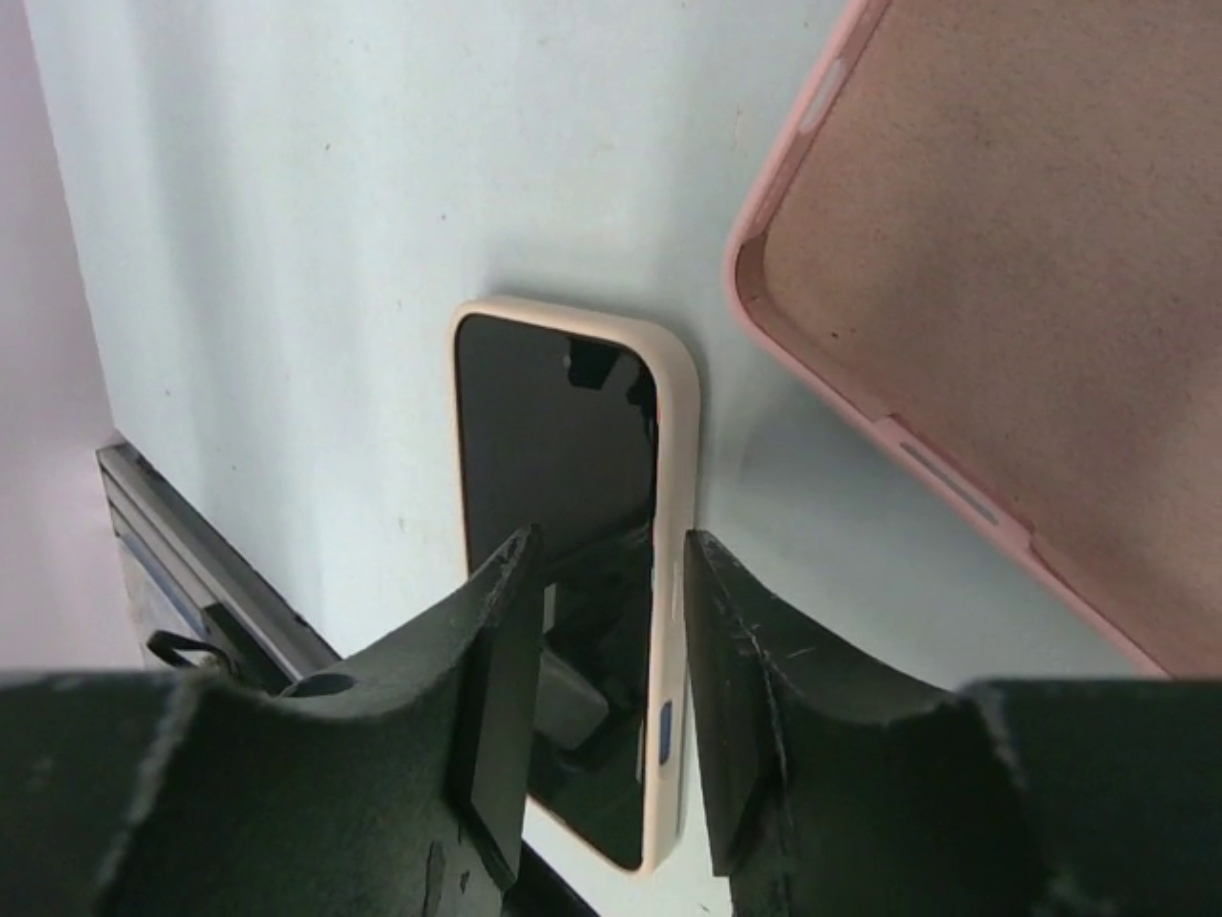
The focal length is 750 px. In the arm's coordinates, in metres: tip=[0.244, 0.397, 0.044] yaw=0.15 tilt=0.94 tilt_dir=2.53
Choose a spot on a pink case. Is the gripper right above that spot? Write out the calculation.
Pink case: at (978, 237)
Going straight down, the gripper lands at: (663, 527)
Offset right in the image ≈ 0.055 m
Offset up in the image ≈ 0.059 m
Image right, in the arm's axes = (cos(yaw), sin(yaw)) = (cos(0.15), sin(0.15)) = (0.989, 0.149)
Image up, in the arm's axes = (-sin(yaw), cos(yaw)) = (-0.149, 0.989)
Move = offset right * image right + offset up * image up = 0.055 * (0.989, 0.149) + 0.059 * (-0.149, 0.989) = (0.046, 0.067) m
New position = tip + move = (0.244, 0.397) + (0.046, 0.067) = (0.290, 0.464) m
Length of the move = sqrt(0.046^2 + 0.067^2) = 0.081 m
Lined up (within 0.02 m)? 0.081 >= 0.02, so no
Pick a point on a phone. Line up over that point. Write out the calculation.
Phone: at (575, 400)
Going straight down, the gripper lands at: (663, 527)
Offset right in the image ≈ -0.025 m
Offset up in the image ≈ 0.025 m
Image right, in the arm's axes = (cos(yaw), sin(yaw)) = (cos(0.15), sin(0.15)) = (0.989, 0.149)
Image up, in the arm's axes = (-sin(yaw), cos(yaw)) = (-0.149, 0.989)
Move = offset right * image right + offset up * image up = -0.025 * (0.989, 0.149) + 0.025 * (-0.149, 0.989) = (-0.028, 0.021) m
New position = tip + move = (0.244, 0.397) + (-0.028, 0.021) = (0.216, 0.418) m
Length of the move = sqrt((-0.028)^2 + 0.021^2) = 0.035 m
Lined up before moving (within 0.02 m)? 0.035 >= 0.02, so no
